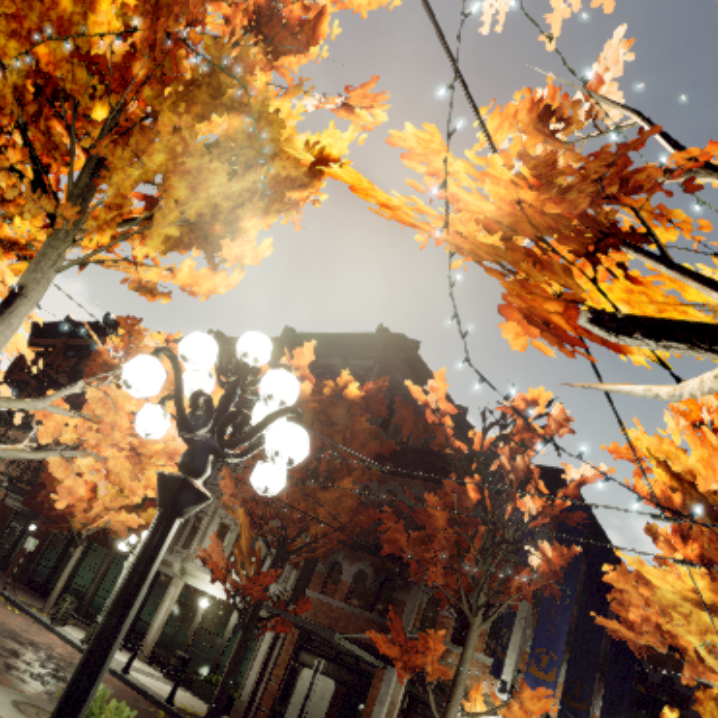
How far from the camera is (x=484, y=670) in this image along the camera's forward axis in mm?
17210

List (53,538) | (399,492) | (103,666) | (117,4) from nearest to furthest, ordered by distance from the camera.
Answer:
(103,666) → (117,4) → (399,492) → (53,538)

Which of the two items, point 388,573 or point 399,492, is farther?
point 399,492

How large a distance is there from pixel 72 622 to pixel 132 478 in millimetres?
22045

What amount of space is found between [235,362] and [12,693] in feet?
28.9

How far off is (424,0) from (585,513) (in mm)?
16243

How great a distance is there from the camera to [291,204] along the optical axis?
22.5ft

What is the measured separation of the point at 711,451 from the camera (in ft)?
9.82

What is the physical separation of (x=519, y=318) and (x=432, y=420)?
1535cm

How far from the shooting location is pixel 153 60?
4.81 m

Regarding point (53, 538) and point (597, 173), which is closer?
point (597, 173)

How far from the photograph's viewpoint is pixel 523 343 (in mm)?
1806

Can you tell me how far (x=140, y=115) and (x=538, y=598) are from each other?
1667cm

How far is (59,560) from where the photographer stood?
1082 inches

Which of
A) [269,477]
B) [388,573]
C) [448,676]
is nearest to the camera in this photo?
[269,477]

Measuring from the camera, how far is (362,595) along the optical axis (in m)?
20.1

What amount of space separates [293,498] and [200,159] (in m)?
12.7

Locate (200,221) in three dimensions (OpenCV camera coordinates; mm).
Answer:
(-1613, -1381, 5945)

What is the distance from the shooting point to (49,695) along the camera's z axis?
10.5 m

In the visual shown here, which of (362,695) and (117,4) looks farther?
(362,695)

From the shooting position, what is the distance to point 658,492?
11696 millimetres

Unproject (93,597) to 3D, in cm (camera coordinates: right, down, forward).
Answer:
(-1137, 1006, 2529)

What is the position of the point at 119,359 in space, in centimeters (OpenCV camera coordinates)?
(-207, -1, 503)
